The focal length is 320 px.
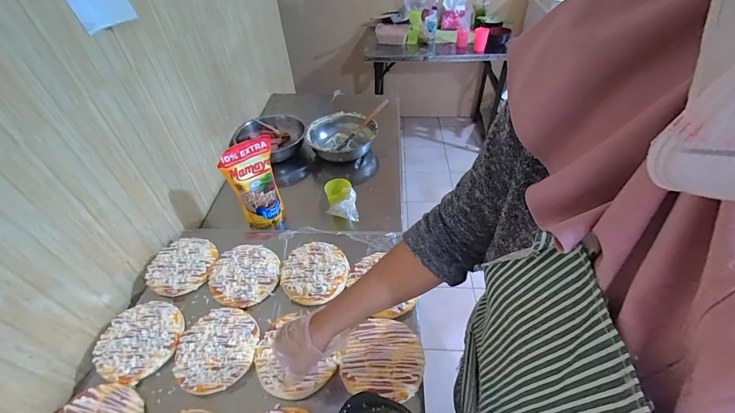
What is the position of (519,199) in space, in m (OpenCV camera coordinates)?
(0.125, -0.006, 0.261)

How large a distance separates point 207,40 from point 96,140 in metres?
0.560

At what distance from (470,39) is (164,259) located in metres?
2.051

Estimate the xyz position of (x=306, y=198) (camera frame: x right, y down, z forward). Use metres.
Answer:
(-0.214, -0.029, 1.122)

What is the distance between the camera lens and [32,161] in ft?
1.659

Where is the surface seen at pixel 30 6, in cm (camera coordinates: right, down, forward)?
(-51.6, -30.7, 48.8)

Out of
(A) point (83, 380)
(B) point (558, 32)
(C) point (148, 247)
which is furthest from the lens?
(C) point (148, 247)

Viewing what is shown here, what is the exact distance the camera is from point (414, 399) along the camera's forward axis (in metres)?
0.542

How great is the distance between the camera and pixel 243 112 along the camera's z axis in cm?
132.3

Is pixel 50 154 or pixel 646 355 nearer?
pixel 646 355

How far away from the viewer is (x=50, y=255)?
0.540 meters

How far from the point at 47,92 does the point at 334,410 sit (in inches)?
30.15

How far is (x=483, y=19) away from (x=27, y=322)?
2.544 metres

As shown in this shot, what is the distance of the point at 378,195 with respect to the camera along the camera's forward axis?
1.548 m

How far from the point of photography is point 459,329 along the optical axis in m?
1.420

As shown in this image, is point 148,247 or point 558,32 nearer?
point 558,32

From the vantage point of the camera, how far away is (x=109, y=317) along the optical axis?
65.6 cm

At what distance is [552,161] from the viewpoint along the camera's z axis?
22.6 centimetres

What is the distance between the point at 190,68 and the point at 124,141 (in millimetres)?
430

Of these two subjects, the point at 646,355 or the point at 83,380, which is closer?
the point at 646,355

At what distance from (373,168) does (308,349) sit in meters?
0.803

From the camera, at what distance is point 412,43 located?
2006mm

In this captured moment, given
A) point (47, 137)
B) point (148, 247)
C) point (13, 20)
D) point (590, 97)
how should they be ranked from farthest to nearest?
point (148, 247), point (47, 137), point (13, 20), point (590, 97)
